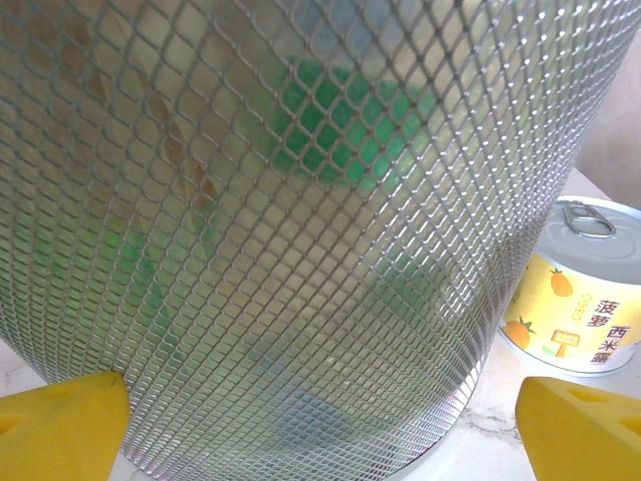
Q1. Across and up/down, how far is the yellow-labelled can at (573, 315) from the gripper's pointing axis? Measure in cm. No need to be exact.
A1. right by 12cm / down by 3cm

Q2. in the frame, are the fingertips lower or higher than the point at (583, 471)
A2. higher

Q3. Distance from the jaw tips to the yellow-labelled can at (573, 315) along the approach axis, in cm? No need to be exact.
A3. 8cm

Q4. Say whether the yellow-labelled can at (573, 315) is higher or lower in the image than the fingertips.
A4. higher

